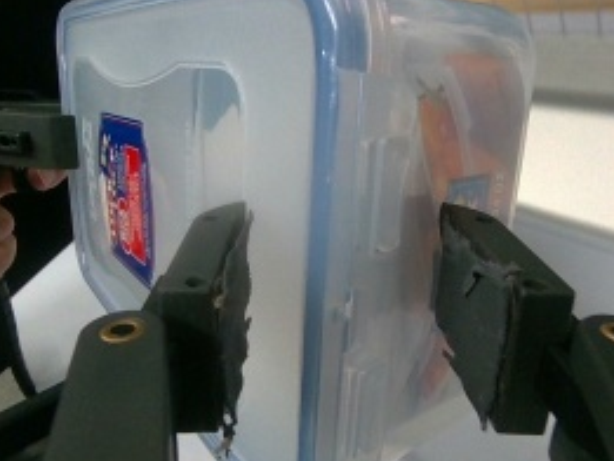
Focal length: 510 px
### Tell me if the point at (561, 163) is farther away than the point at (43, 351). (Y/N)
N

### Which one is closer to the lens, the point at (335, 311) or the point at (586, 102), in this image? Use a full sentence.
In the depth comparison of the point at (335, 311) and the point at (586, 102), the closer one is the point at (335, 311).

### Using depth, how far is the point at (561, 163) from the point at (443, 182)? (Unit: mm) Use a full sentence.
distance from the point at (561, 163) to the point at (443, 182) is roughly 222 mm

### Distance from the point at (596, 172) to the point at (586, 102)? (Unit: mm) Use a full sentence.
Taking depth into account, the point at (586, 102) and the point at (596, 172) are 62 mm apart.

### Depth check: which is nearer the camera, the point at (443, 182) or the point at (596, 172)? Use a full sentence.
Comparing how far the point at (443, 182) and the point at (596, 172) are from the camera, the nearer is the point at (443, 182).

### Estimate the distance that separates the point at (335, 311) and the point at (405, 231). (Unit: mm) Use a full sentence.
The segment joining the point at (335, 311) and the point at (405, 231) has a length of 20 mm.

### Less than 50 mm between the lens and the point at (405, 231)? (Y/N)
N

